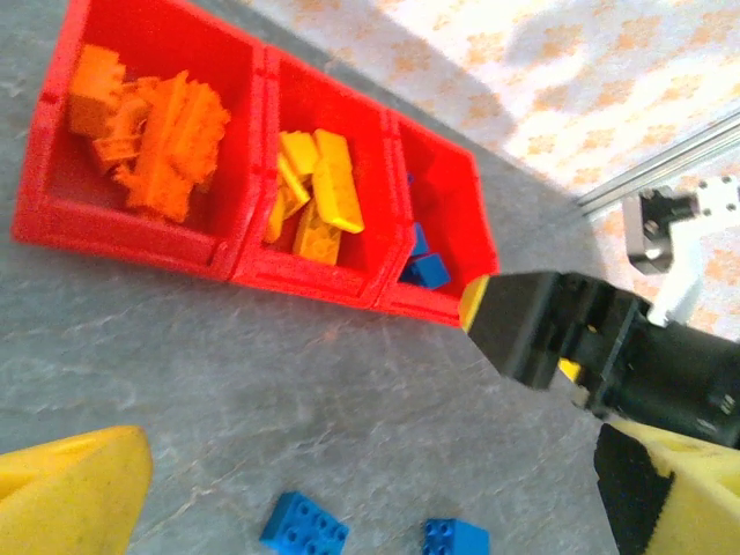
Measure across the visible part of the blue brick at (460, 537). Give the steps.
Actual span ≈ 4.9 cm
Opposite edges: (426, 537), (488, 537)
Span in the image = 488 - 426 = 62 px
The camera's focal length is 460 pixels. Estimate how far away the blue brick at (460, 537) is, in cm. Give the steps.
Depth = focal length · actual span / span in the image = 460 · 4.9 / 62 = 36.4 cm
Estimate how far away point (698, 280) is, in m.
0.23
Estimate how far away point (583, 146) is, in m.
0.75
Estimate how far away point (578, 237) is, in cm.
78.4
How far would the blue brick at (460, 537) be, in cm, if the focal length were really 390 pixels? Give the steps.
Depth = focal length · actual span / span in the image = 390 · 4.9 / 62 = 30.8 cm
